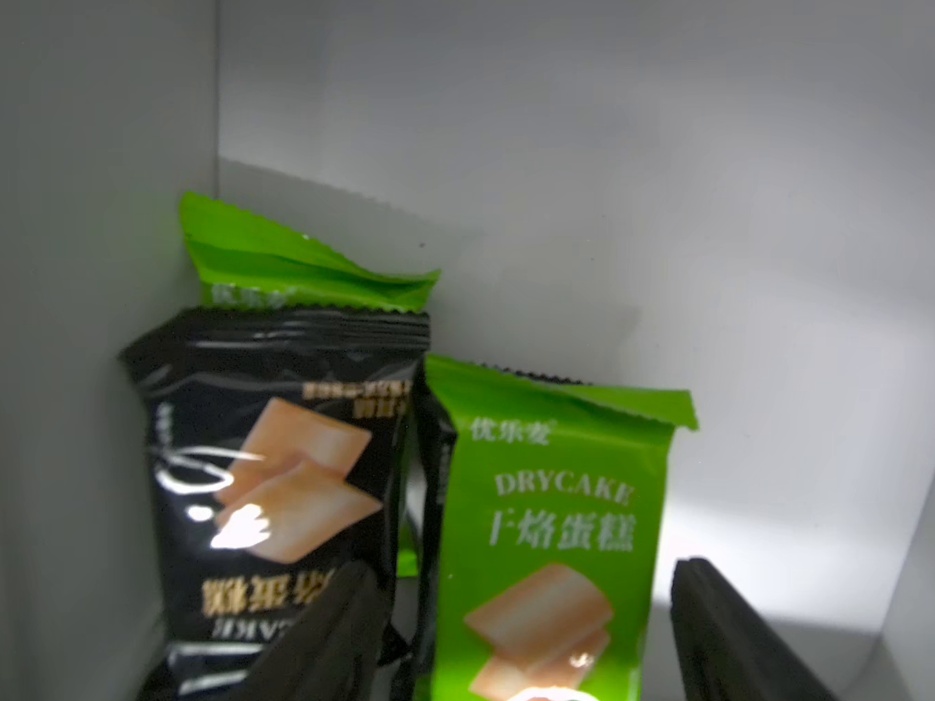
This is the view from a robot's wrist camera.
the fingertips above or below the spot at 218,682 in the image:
Above.
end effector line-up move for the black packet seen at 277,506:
Left: 41 mm, then up: 25 mm.
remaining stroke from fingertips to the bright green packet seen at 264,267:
28 mm.
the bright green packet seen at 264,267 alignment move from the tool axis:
Left: 51 mm, then up: 56 mm.
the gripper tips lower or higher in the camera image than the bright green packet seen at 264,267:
Lower.
